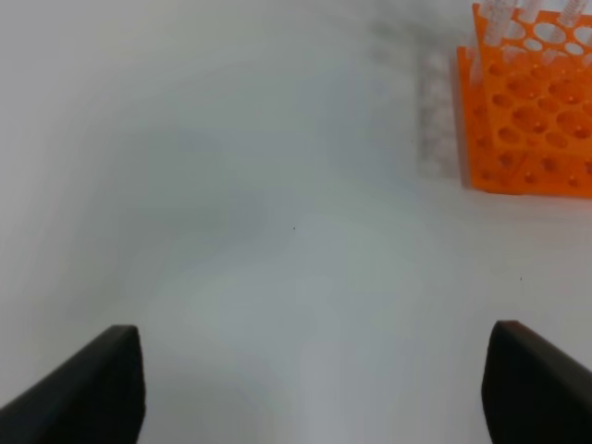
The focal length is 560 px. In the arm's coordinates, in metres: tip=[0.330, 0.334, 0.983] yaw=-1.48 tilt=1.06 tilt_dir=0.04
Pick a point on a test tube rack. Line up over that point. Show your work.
Test tube rack: at (527, 83)
Where the gripper would land: below the picture
Offset right in the picture ≈ 0.213 m
Offset up in the picture ≈ 0.338 m
Picture right, in the arm's axes = (cos(yaw), sin(yaw)) = (cos(-1.48), sin(-1.48)) = (0.091, -0.996)
Picture up, in the arm's axes = (-sin(yaw), cos(yaw)) = (0.996, 0.091)
Move = offset right × picture right + offset up × picture up = 0.213 × (0.091, -0.996) + 0.338 × (0.996, 0.091) = (0.356, -0.181) m
New position = tip + move = (0.330, 0.334) + (0.356, -0.181) = (0.686, 0.153) m
Distance to move = √(0.356² + (-0.181)²) = 0.399 m
Already lined up (within 0.02 m)? 0.399 ≥ 0.02, so no
